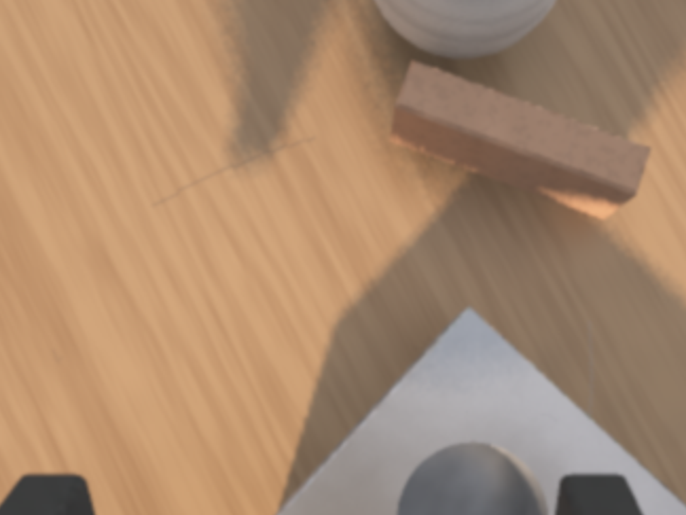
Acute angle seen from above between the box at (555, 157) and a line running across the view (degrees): 20
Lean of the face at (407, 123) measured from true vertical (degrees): 1
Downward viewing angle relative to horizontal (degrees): 78
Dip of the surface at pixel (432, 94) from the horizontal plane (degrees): 0
